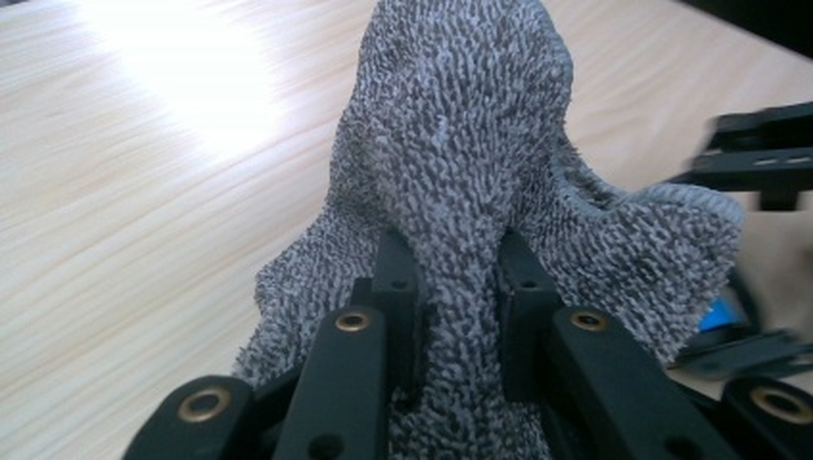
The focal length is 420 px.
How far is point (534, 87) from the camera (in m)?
0.092
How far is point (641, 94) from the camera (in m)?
0.296
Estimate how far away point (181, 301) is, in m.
0.178
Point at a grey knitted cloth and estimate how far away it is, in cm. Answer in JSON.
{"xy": [461, 123], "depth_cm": 8.8}
